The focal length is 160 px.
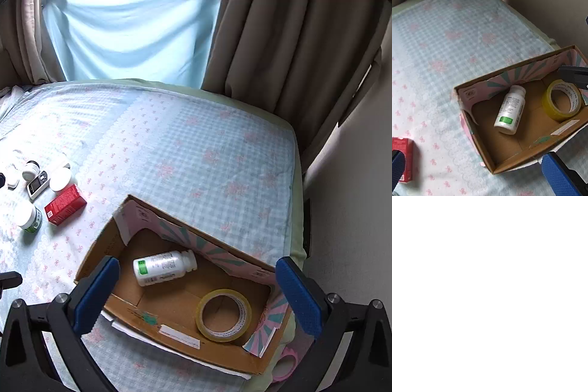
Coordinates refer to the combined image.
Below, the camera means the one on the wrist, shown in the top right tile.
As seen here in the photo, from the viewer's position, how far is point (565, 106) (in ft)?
1.309

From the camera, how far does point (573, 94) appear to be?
0.380 metres

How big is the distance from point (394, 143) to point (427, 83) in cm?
17.6

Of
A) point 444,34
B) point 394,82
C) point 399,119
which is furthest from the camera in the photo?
point 444,34

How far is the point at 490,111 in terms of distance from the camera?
382 millimetres

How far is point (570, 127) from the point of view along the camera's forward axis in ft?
0.973

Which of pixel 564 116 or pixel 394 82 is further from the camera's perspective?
pixel 394 82

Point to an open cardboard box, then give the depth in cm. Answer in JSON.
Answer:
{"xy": [501, 147], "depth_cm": 35.2}

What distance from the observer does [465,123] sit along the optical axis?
355 mm

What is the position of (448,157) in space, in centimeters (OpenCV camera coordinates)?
(-9.4, 13.6, 34.4)

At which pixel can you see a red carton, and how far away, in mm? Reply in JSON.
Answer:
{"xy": [406, 147], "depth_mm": 313}

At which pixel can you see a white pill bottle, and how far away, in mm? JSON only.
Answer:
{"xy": [510, 110], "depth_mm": 338}

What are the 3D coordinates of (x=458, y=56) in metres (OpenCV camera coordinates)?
(-0.087, -0.117, 0.442)

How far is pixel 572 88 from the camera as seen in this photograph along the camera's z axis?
1.228 feet

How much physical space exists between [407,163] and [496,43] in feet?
1.324

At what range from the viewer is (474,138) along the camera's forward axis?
268 millimetres

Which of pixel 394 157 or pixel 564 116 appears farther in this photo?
pixel 564 116

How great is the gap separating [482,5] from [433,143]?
19.71 inches

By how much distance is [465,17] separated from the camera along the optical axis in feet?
1.661

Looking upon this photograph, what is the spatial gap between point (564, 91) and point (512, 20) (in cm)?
29.2
